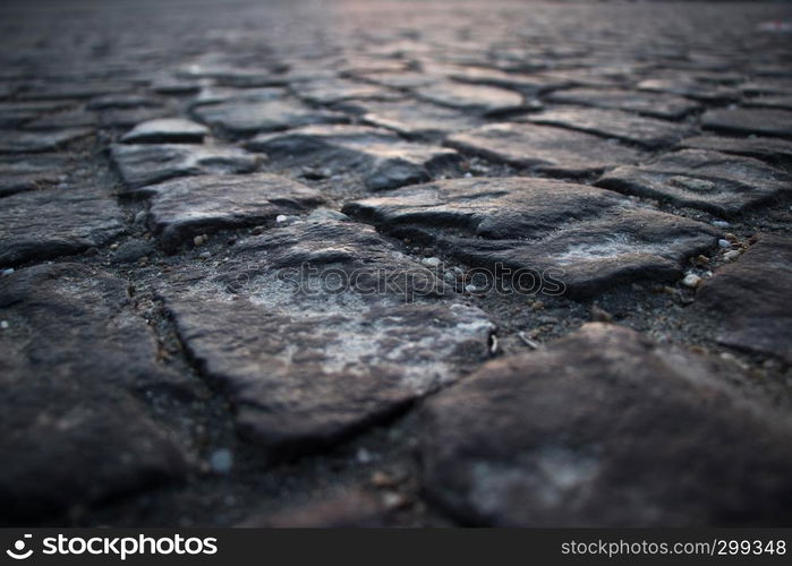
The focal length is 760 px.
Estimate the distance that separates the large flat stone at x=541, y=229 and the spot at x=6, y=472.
Somewhere around 24.0 centimeters.
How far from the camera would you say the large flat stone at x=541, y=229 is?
Close to 35.9 centimeters.
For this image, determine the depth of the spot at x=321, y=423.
I'd say 25.0 centimeters.
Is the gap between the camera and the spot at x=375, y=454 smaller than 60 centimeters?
Yes.
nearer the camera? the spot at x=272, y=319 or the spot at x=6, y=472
Going with the spot at x=6, y=472.
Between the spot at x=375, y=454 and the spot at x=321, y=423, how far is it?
I'd say 2.1 centimeters.
